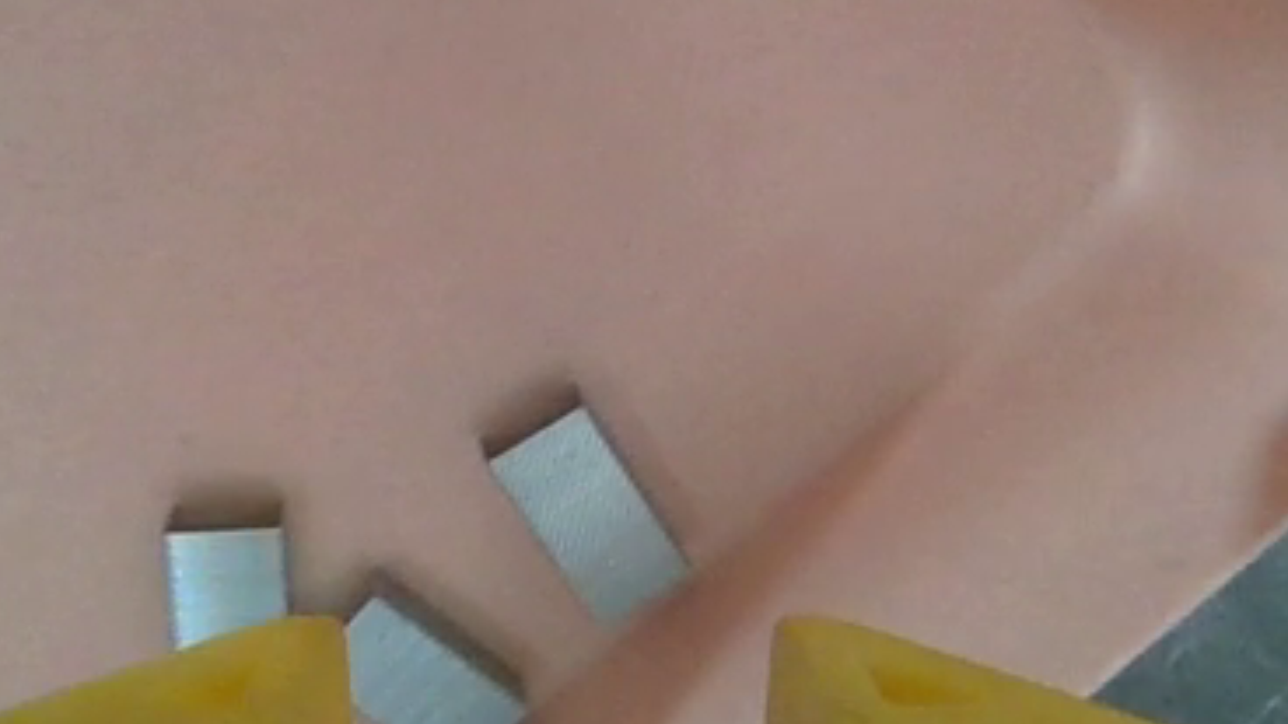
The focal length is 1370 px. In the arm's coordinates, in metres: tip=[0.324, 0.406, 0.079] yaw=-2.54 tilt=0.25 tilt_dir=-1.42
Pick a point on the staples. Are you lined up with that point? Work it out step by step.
Staples: pixel (586, 512)
Going straight down, the gripper lands at: (503, 369)
Error right in the image ≈ 0.009 m
Error up in the image ≈ -0.016 m
Image right, in the arm's axes = (cos(yaw), sin(yaw)) = (cos(-2.54), sin(-2.54)) = (-0.824, -0.566)
Image up, in the arm's axes = (-sin(yaw), cos(yaw)) = (0.566, -0.824)
Move = error right * image right + error up * image up = 0.009 * (-0.824, -0.566) + (-0.016) * (0.566, -0.824) = (-0.016, 0.008) m
Goal = tip + move = (0.324, 0.406) + (-0.016, 0.008) = (0.308, 0.414) m
Distance to move = sqrt((-0.016)^2 + 0.008^2) = 0.018 m
Lined up (within 0.02 m)? 0.018 < 0.02, so yes
